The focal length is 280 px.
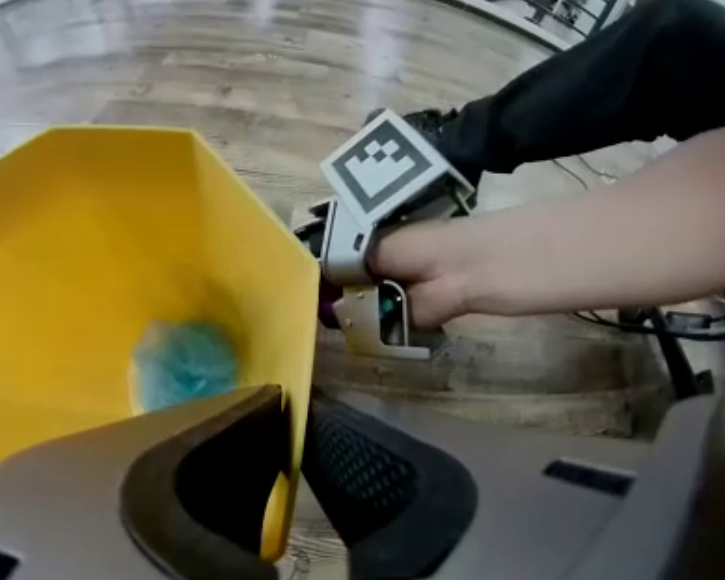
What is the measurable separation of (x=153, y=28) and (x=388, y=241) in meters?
1.210

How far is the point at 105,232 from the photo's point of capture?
0.125 meters

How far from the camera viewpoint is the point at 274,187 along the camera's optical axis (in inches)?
17.85

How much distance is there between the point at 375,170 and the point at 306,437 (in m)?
0.156

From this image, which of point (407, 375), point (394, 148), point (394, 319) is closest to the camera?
point (394, 148)

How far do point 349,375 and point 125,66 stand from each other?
98.9cm

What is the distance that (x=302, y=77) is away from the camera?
1.993 ft

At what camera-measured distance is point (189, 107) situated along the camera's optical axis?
463 mm

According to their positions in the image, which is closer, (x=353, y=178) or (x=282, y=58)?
(x=353, y=178)

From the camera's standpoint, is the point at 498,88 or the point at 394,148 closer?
the point at 394,148

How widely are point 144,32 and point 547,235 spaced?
4.150 feet

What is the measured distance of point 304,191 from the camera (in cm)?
46.9

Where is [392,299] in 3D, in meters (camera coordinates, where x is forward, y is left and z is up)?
(0.203, -0.021, -0.007)

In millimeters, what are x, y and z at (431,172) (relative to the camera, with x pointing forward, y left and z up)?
(164, -44, 69)

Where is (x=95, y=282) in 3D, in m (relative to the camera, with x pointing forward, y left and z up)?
(0.135, 0.176, -0.001)

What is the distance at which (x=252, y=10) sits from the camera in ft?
2.434

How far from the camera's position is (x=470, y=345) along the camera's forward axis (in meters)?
0.457

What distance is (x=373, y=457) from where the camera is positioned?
0.074m

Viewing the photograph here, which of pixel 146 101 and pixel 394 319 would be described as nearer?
pixel 394 319

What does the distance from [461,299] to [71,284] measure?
0.850ft

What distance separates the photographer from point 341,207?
0.605ft

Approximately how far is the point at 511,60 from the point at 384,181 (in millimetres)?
1722

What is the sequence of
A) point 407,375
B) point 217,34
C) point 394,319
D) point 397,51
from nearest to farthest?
1. point 394,319
2. point 407,375
3. point 217,34
4. point 397,51
